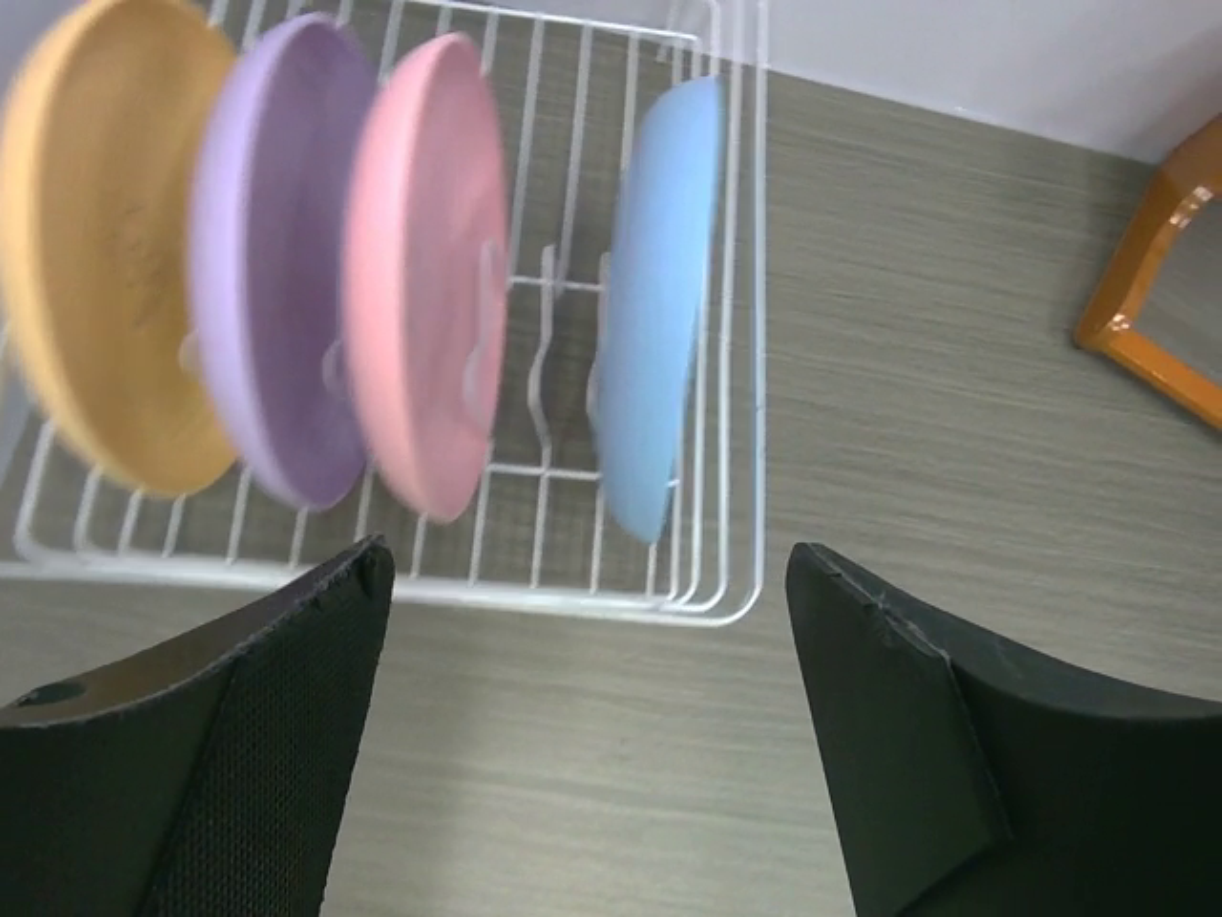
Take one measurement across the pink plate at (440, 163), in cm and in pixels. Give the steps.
Physical size ≈ 16.7 cm
Edge pixels: (420, 510), (429, 42)
Size in the image = √((429 − 420)² + (510 − 42)²) = 468 px
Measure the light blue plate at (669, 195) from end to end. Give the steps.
Physical size ≈ 16.4 cm
Edge pixels: (625, 527), (682, 85)
Size in the image = √((682 − 625)² + (527 − 85)²) = 446 px
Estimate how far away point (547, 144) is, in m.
0.468
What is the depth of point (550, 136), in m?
0.470
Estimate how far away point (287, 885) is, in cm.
9.7
